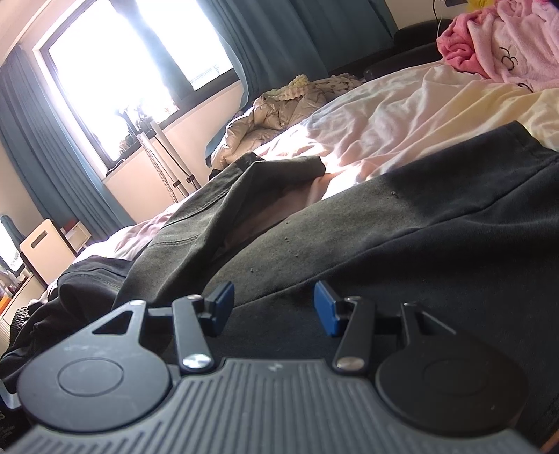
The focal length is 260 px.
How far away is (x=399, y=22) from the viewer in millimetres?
1238

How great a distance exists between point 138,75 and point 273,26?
40.20 inches

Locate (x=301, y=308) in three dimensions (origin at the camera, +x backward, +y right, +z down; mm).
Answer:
(-168, 18, 56)

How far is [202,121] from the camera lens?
1566 mm

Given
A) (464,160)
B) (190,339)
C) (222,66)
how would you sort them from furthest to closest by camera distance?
(222,66) → (464,160) → (190,339)

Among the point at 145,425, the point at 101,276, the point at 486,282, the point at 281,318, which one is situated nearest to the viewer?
the point at 145,425

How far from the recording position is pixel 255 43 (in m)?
1.278

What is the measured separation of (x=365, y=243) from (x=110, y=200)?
1.955 metres

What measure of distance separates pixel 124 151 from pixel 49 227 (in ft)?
2.763

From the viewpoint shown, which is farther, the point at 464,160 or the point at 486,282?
the point at 464,160

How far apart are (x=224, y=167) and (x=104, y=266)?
97.5 cm

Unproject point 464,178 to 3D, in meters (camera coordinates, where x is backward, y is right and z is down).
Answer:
(-0.182, 0.167, -0.040)

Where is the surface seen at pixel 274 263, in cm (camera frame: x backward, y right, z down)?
(-20.5, 0.1, 3.1)

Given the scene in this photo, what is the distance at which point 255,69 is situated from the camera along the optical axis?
135.4 cm

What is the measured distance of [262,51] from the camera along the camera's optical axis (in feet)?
4.308

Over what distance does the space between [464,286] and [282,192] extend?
0.773 ft

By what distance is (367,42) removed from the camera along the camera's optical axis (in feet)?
4.469

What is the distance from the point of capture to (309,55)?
4.448ft

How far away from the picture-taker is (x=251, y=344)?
0.164 m

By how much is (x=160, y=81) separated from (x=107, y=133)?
24.00 inches

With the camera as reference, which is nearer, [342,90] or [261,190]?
[261,190]

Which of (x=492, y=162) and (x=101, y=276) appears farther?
(x=101, y=276)

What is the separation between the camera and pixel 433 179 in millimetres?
198
